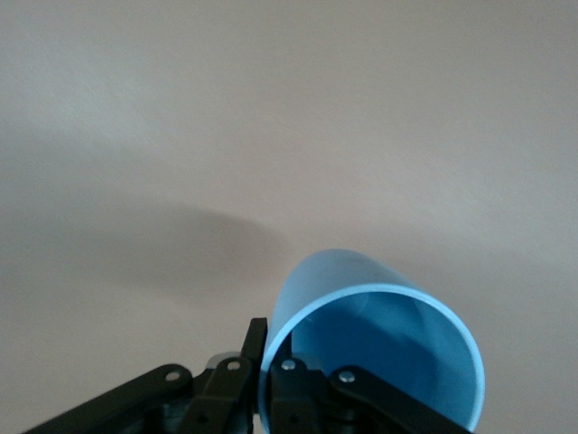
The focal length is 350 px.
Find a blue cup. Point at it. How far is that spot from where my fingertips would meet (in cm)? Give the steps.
Where the fingertips would meet: at (269, 353), depth ≈ 16.4 cm
Blue cup: at (348, 311), depth ≈ 23.2 cm
Ahead = object depth - fingertip depth = 23.2 - 16.4 = 6.8 cm
Right of the fingertips ≈ 4.8 cm
Down from the fingertips ≈ -0.2 cm
Straight-line distance = sqrt(ahead^2 + right^2 + down^2) = sqrt(6.8^2 + 4.8^2 + (-0.2)^2) = 8.3 cm
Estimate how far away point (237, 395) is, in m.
0.102
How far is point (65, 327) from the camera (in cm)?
29.4
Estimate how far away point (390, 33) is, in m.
0.288
